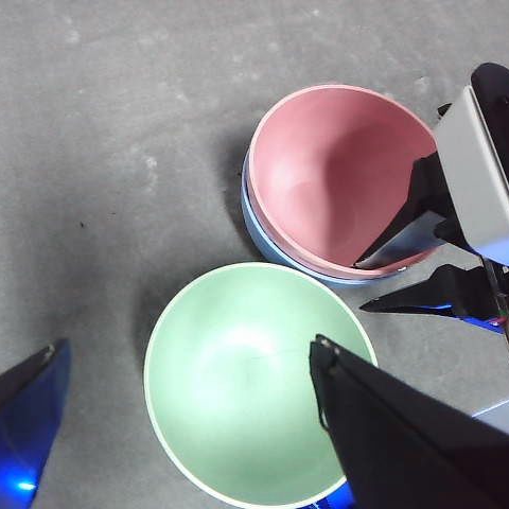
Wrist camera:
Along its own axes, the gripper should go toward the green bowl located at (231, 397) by 1in right and 6in down.
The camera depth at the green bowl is 14in.
